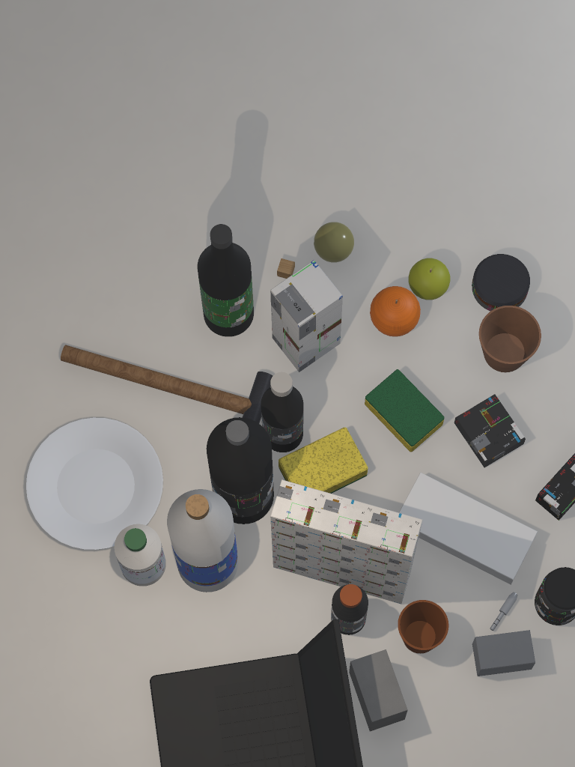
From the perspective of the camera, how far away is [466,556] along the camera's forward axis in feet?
9.17

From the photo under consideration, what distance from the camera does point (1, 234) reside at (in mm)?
2993

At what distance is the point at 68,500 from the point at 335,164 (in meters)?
0.67

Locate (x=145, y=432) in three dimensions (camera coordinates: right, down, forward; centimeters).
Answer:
(-20.9, 7.2, 288.9)

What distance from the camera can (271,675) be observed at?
276.0 cm

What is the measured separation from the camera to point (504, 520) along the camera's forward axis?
2.81 meters

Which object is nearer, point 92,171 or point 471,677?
point 471,677

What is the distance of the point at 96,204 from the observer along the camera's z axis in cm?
300.8

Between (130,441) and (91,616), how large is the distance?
0.26m

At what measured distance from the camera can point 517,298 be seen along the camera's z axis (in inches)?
114.82

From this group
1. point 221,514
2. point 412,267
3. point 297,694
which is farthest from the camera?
point 412,267

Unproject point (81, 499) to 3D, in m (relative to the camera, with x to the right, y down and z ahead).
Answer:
(-0.300, 0.168, 2.853)

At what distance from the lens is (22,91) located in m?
3.07

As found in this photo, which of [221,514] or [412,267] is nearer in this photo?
[221,514]

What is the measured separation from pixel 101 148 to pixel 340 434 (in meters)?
0.60

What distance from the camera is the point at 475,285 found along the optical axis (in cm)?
292.5

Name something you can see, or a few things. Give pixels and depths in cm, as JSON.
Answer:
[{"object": "block", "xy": [377, 690], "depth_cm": 268.2}, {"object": "box", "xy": [469, 528], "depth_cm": 280.6}]

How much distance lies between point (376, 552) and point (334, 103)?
2.700 ft
